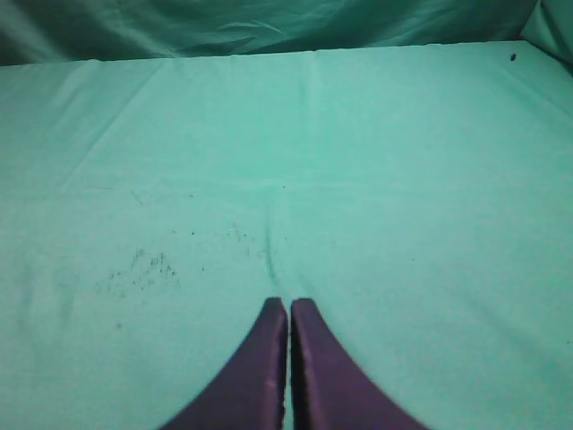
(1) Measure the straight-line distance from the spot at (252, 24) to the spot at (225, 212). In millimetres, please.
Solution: 442
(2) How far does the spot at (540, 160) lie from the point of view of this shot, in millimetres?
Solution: 399
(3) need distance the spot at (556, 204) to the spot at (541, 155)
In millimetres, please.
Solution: 74
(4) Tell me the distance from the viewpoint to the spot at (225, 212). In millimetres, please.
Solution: 378
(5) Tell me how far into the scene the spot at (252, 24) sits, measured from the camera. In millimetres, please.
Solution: 709
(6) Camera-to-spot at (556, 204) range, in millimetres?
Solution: 350
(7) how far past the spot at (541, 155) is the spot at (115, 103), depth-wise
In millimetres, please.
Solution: 179
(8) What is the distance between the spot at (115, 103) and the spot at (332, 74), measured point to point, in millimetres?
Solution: 292
